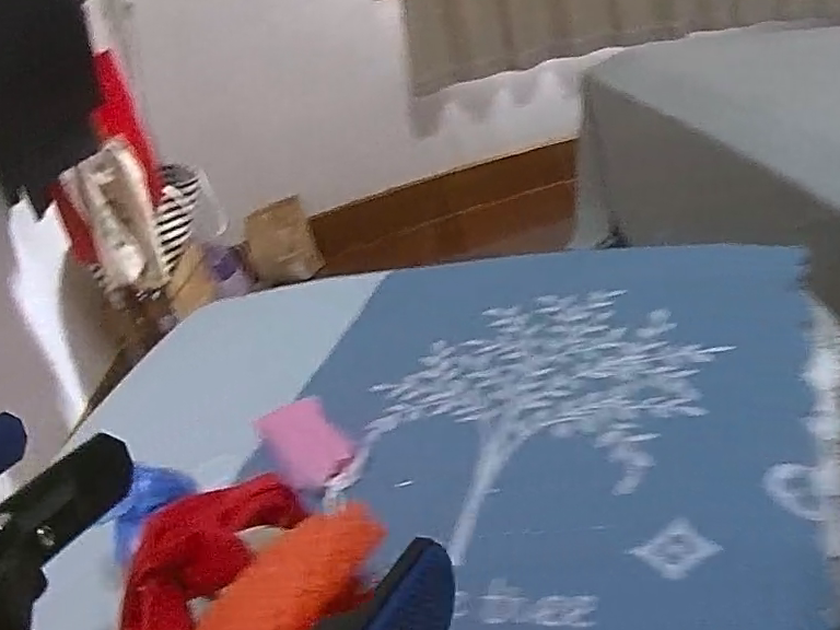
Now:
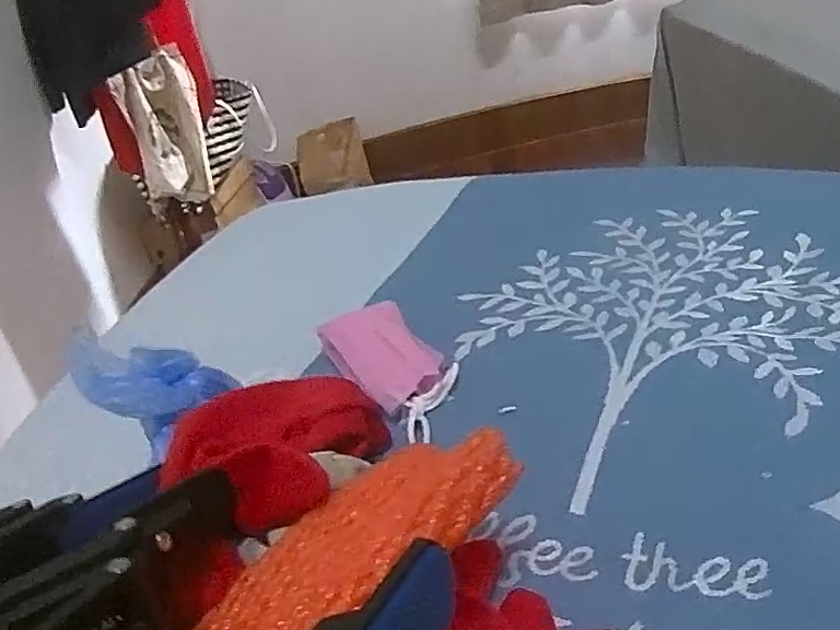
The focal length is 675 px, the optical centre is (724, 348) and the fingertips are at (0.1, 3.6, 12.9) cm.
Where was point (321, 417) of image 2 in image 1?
[254, 501]
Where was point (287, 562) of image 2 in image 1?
[230, 607]
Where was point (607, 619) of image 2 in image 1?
out of view
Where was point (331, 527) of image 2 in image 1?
[257, 583]
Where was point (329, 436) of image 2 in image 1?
[261, 516]
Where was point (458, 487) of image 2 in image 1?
[339, 550]
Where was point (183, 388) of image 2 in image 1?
[136, 493]
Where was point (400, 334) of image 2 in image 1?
[322, 424]
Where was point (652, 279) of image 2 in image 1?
[526, 363]
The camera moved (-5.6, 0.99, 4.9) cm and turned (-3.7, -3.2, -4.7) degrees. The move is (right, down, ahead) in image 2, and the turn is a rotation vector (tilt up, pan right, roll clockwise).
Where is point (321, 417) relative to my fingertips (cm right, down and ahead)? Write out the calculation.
Match in image 1: (254, 501)
Lens distortion: too large to triangulate
Depth ≈ 20.6 cm
Right of the camera ≈ -14.2 cm
Down from the camera ≈ 2.4 cm
From the fingertips = (right, down, depth) - fingertips = (-14.2, 2.4, 20.6) - (0.1, 3.6, 12.9) = (-14.3, -1.2, 7.7) cm
Would the fingertips close on that exact spot? no
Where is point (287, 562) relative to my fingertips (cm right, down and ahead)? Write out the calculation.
Match in image 1: (230, 607)
Lens distortion: too large to triangulate
Depth ≈ 13.9 cm
Right of the camera ≈ -11.2 cm
Down from the camera ≈ 5.5 cm
From the fingertips = (right, down, depth) - fingertips = (-11.2, 5.5, 13.9) - (0.1, 3.6, 12.9) = (-11.3, 1.9, 1.0) cm
Would the fingertips close on that exact spot? no
